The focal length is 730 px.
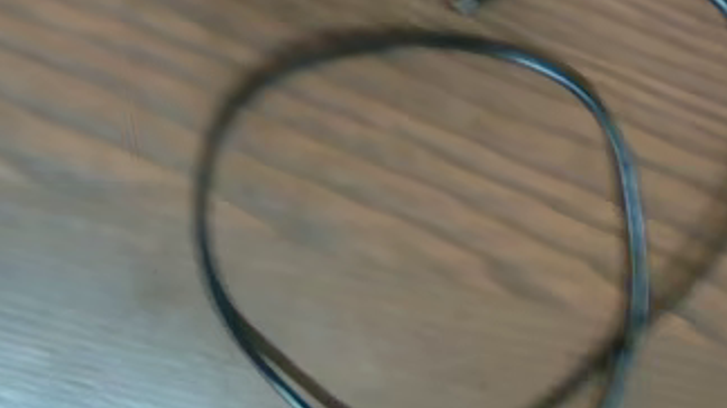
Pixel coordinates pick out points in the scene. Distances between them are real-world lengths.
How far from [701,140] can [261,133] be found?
6.74 inches

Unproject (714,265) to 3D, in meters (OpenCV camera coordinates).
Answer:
(0.139, 0.026, 0.308)

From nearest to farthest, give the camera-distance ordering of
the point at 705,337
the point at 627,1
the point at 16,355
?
the point at 16,355, the point at 627,1, the point at 705,337

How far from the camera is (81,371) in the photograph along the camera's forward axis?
238 mm

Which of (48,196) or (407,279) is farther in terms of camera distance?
(407,279)

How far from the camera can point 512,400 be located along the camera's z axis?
287 mm

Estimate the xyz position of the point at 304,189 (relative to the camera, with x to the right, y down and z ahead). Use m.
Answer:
(-0.021, -0.005, 0.257)

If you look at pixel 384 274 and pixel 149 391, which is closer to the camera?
pixel 149 391

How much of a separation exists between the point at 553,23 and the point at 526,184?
58 millimetres

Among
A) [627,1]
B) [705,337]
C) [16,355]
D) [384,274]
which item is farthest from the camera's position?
[705,337]

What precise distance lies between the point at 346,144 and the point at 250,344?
0.08 metres

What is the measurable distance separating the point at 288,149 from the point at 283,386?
85mm

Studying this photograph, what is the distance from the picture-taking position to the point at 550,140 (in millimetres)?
284

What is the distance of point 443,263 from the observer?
0.28m

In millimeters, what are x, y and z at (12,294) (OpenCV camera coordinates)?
(-118, 30, 230)

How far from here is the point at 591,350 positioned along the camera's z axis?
0.967 feet

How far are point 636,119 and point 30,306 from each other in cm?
23.1

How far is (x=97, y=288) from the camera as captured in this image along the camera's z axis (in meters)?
0.24

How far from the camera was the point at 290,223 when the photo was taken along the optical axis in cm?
25.7

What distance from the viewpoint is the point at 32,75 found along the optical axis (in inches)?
9.01

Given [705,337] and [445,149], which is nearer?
[445,149]

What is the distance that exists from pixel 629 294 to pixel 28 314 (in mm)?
226

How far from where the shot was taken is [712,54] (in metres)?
0.30
